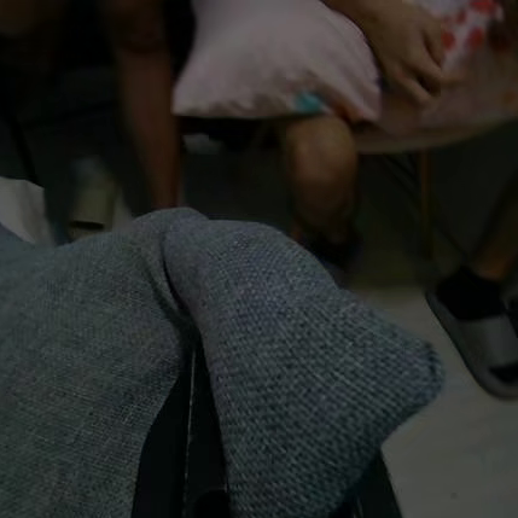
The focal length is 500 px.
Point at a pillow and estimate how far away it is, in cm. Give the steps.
Location: (266, 57)
Opposite edges: (190, 56), (374, 62)
Size in the image = sqrt((374 - 190)^2 + (62 - 56)^2) = 184 px
Real size: about 23.8 cm
Depth = focal length * real size / size in the image = 500 * 23.8 / 184 = 64.7 cm
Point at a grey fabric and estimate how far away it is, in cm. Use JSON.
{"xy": [13, 368], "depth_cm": 11.0}
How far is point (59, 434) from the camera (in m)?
0.097
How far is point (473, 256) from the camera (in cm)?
93.5
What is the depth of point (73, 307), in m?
0.118
